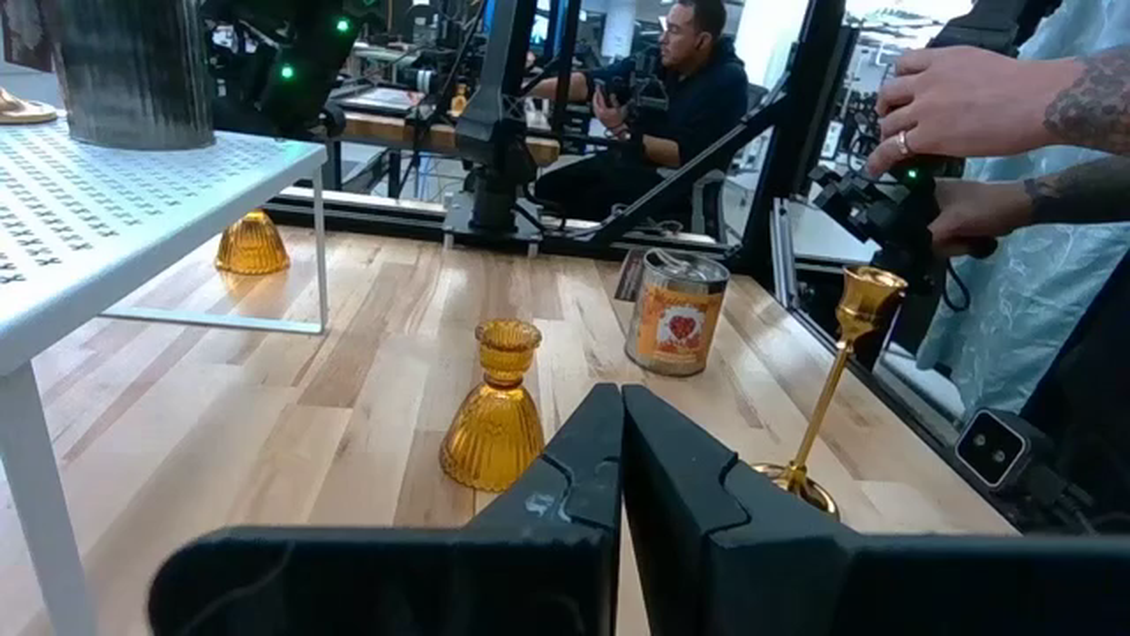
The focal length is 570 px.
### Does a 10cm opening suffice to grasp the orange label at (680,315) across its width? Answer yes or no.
Yes

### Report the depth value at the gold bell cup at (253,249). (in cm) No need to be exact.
58cm

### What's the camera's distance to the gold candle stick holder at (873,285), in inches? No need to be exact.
12in

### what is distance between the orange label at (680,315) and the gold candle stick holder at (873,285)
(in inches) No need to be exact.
8in

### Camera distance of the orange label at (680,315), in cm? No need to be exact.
49cm

